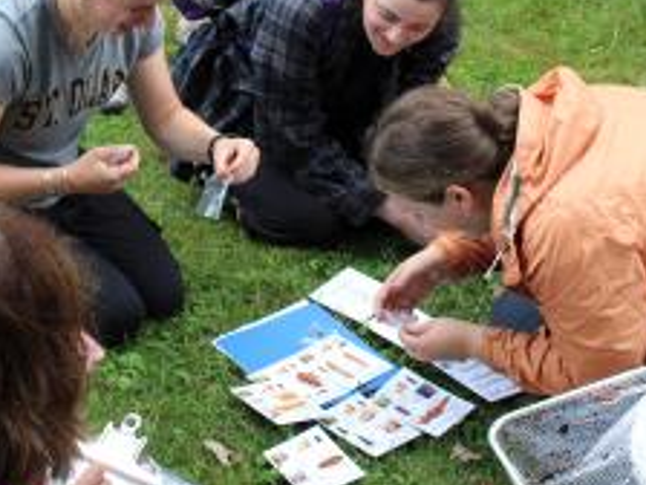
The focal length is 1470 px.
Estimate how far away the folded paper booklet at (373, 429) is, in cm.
323.6
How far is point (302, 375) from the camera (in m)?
3.391
